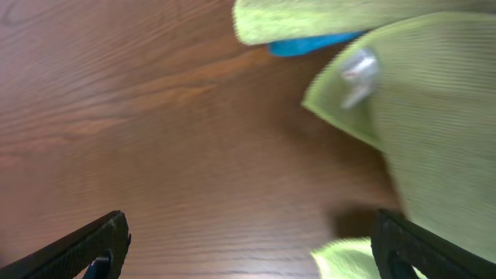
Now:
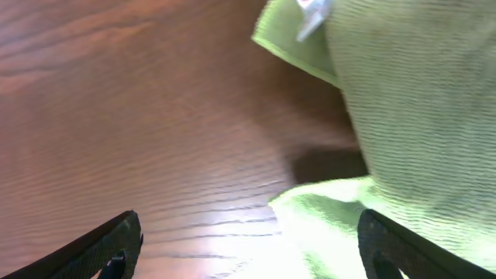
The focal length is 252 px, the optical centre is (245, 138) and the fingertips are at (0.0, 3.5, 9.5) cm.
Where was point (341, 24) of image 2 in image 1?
[384, 97]
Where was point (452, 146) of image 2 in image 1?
out of view
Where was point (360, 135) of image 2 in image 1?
[405, 197]
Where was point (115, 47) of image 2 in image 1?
[182, 103]
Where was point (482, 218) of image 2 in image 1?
out of view
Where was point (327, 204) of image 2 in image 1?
[371, 264]
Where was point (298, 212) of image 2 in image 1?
[342, 269]
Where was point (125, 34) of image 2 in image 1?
[192, 93]
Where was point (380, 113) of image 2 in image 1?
[424, 178]
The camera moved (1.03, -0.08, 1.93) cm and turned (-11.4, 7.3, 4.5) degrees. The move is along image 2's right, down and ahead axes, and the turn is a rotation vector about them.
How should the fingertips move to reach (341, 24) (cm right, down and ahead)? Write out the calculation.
In image 1: (384, 97)
Lens distortion: small, but the point shifts too little to triangulate reliably
Depth by eye ≈ 12.3 cm
Right of the camera = (x - centre x) · depth / focal length = (341 - 245) · 12.3 / 252 = 4.7 cm
Down from the camera = (y - centre y) · depth / focal length = (24 - 138) · 12.3 / 252 = -5.6 cm
From the fingertips = (right, down, depth) - fingertips = (4.7, -5.6, 12.3) - (0.0, 3.5, 9.5) = (4.7, -9.1, 2.8) cm
Is that point where the fingertips would close? no
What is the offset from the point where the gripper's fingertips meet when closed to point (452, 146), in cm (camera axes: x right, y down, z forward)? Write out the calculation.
In image 1: out of view, so can't triangulate
Depth by eye ≈ 11.1 cm
Right of the camera = (x - centre x) · depth / focal length = (452 - 245) · 11.1 / 252 = 9.1 cm
Down from the camera = (y - centre y) · depth / focal length = (146 - 138) · 11.1 / 252 = 0.4 cm
From the fingertips = (right, down, depth) - fingertips = (9.1, 0.4, 11.1) - (0.0, 3.5, 9.5) = (9.1, -3.1, 1.6) cm
Is that point where the fingertips would close? no
